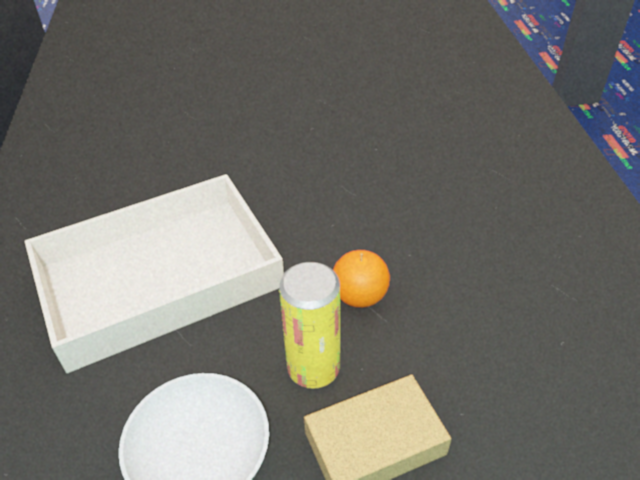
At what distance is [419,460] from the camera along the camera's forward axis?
1.797 feet

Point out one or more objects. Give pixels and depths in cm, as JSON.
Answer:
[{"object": "can", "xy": [311, 323], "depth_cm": 53.7}, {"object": "box", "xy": [377, 433], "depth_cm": 54.7}]

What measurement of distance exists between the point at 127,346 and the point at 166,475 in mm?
155

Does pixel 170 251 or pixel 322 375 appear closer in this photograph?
pixel 322 375

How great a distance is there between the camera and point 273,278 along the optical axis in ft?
2.28

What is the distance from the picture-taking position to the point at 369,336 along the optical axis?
0.66 meters

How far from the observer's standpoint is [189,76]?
1043 mm

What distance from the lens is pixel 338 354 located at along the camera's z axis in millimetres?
602

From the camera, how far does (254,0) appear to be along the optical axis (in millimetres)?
1245

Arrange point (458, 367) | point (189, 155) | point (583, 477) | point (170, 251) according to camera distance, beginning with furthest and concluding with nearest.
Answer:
1. point (189, 155)
2. point (170, 251)
3. point (458, 367)
4. point (583, 477)

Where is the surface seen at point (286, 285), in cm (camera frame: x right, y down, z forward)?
(-2.9, 3.9, 53.6)

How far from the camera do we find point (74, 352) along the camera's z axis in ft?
2.04

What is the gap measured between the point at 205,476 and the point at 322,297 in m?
0.19

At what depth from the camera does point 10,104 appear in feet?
4.71

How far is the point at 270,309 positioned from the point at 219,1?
801 mm

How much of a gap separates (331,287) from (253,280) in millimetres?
169

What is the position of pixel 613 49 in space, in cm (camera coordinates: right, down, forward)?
(93.0, -60.3, 196.1)

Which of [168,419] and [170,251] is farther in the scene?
[170,251]
